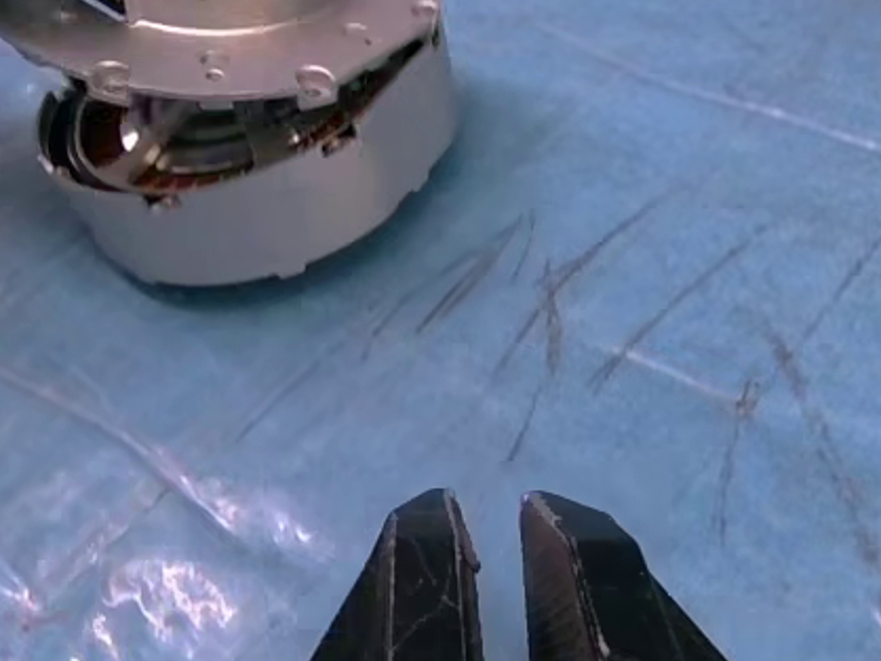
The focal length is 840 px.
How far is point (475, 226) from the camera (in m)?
0.183
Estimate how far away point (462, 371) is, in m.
0.158
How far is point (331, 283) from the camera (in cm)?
18.3
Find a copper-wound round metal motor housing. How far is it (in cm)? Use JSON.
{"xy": [256, 110], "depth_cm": 16.4}
